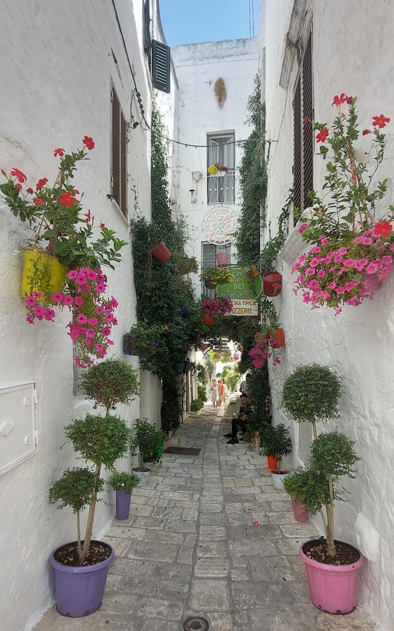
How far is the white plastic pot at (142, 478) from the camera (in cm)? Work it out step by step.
Edges: (141, 467), (141, 487)
Physical size ≈ 31.5 cm
Size in the image = 487 − 467 = 20 px
Focal length ≈ 370 px
Depth = focal length × physical size ÷ size in the image = 370 × 31.5 ÷ 20 = 582.8 cm
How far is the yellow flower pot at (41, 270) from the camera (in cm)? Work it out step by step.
Edges: (26, 249), (26, 297)
Physical size ≈ 30.6 cm
Size in the image = 297 − 249 = 48 px
Depth = focal length × physical size ÷ size in the image = 370 × 30.6 ÷ 48 = 235.9 cm
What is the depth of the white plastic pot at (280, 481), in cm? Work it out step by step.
Edges: (280, 470), (280, 490)
Physical size ≈ 31.3 cm
Size in the image = 490 − 470 = 20 px
Depth = focal length × physical size ÷ size in the image = 370 × 31.3 ÷ 20 = 579.0 cm
